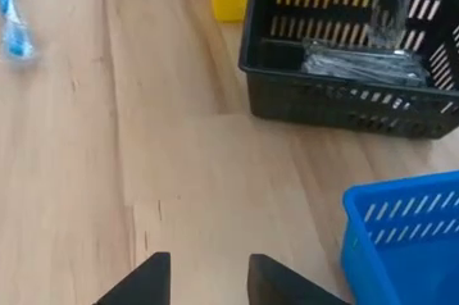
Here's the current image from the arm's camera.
Pushing the black bin at pixel column 373, row 54 leftward: does that bring it nearer the image centre?

Yes.

Suppose a straight sweep across the picture passes the silver tube at pixel column 389, row 4 and then the light-blue toothbrush at pixel column 8, row 22. Does it end on the right or left side?

Left.

Which direction should a lid resting on the silver tube at pixel column 389, row 4 be shifted in the image to cover the light-blue toothbrush at pixel column 8, row 22 instead, right or left?

Left.

